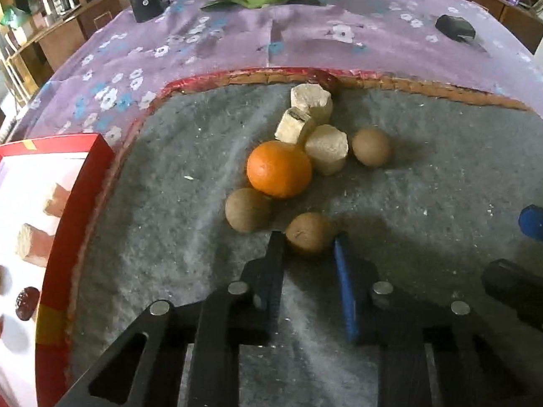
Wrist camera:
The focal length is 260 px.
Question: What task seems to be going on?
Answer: The gripper seems to be reaching to pick up a small brown ball-shaped item.

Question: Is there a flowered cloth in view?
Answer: Yes, a purple cloth with a flower pattern is in view.

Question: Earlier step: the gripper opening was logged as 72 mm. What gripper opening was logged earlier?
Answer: 72 mm

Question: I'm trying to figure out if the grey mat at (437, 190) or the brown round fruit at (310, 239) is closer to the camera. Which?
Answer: the brown round fruit

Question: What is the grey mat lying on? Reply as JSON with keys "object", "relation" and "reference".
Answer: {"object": "grey mat", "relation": "on", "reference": "purple flowered cloth"}

